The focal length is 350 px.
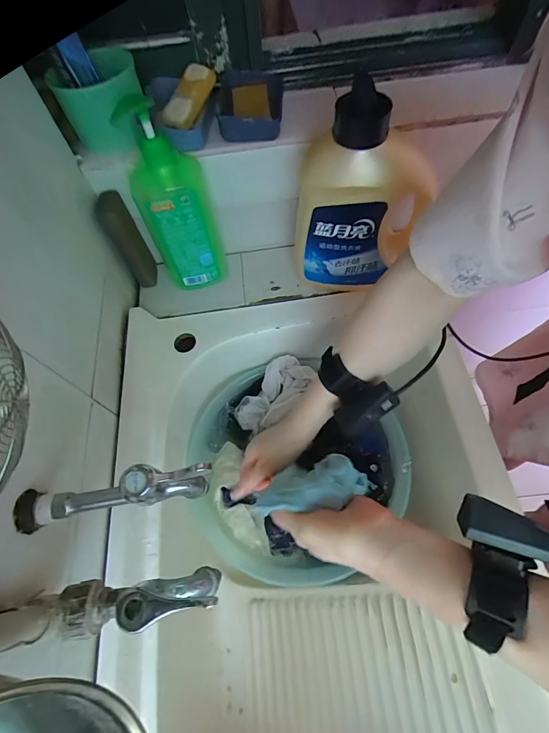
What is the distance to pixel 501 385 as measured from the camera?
669 millimetres

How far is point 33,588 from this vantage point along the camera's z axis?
27.9 centimetres

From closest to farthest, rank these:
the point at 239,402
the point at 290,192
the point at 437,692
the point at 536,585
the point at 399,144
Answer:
the point at 536,585 < the point at 437,692 < the point at 399,144 < the point at 290,192 < the point at 239,402

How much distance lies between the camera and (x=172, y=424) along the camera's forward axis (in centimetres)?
55.4

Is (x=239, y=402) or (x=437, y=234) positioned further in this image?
(x=239, y=402)

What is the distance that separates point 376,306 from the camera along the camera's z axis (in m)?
0.365

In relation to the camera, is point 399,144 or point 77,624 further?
point 399,144

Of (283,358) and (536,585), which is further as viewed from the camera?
(283,358)

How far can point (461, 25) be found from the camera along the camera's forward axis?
20.14 inches

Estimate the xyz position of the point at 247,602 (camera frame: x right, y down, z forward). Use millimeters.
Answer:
(-39, 339, 510)

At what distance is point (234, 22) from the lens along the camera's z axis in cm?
44.1

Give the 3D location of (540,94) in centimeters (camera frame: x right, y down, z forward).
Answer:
(16.3, -16.7, 21.8)

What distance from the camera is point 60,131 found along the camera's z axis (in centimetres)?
42.5

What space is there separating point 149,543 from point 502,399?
64.7cm

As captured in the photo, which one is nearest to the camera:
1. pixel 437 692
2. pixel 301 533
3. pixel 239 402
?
pixel 301 533

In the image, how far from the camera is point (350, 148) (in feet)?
1.241

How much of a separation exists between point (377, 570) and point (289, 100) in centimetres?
58.6

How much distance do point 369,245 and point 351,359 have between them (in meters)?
0.177

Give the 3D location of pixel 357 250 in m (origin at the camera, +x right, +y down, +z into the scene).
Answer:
(0.114, -0.158, 0.484)

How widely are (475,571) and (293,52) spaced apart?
0.663 metres

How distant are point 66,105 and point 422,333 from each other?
1.597ft

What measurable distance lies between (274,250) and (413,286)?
0.325 m

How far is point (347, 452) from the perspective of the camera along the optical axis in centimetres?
54.7
